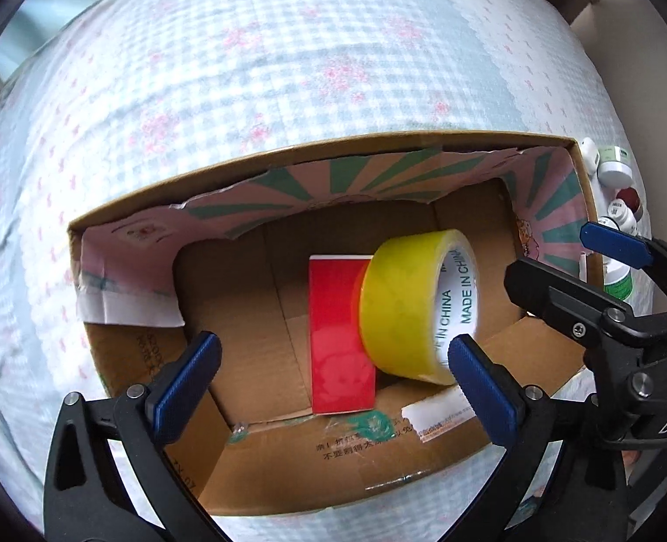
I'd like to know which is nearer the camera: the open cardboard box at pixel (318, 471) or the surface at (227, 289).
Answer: open cardboard box at pixel (318, 471)
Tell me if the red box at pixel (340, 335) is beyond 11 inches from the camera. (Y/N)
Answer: N
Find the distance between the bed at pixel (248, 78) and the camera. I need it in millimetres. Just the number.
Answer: 171
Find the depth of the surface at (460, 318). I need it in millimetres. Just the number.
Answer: 177
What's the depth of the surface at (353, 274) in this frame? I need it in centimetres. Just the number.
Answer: 15.2
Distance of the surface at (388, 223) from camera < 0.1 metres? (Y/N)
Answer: N
